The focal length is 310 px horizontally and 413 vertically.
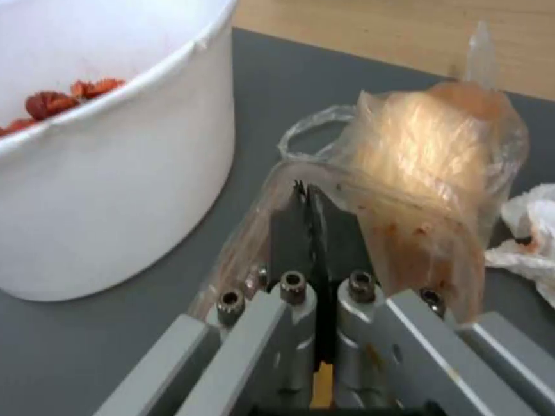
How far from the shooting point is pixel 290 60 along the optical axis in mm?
337

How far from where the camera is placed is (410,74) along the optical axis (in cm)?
29.1

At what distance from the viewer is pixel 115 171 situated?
14.0 cm

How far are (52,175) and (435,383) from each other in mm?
141

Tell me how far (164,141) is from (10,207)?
64 mm

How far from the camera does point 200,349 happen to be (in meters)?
0.072

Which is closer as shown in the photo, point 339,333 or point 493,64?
point 339,333

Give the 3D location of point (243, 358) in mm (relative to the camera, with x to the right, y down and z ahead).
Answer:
(-7, 24, 65)

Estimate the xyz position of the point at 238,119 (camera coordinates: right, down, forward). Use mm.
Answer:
(-35, -60, 280)

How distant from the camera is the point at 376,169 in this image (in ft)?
0.548

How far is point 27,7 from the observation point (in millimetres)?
253

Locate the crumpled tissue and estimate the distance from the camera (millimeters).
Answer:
(548, 232), 142 millimeters

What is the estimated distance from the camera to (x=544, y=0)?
358 mm

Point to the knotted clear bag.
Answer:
[433,148]

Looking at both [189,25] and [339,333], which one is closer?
[339,333]

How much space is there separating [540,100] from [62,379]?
356mm

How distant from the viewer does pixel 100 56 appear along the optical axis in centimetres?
29.0

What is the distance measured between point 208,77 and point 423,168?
4.61 inches

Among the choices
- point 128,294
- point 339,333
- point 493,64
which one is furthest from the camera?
point 493,64
